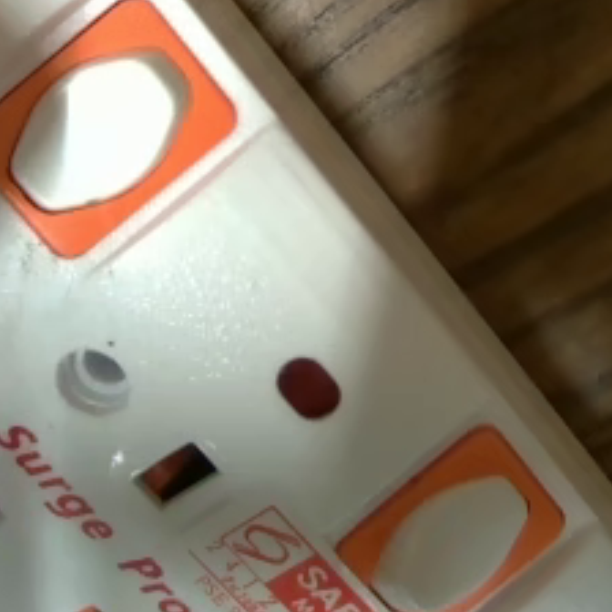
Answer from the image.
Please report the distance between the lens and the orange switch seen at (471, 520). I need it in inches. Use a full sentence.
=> The estimated depth of the orange switch seen at (471, 520) from the camera is 3.6 inches.
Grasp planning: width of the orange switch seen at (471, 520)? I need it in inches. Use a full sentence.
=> The span of the orange switch seen at (471, 520) from edge to edge is 0.8 inches.
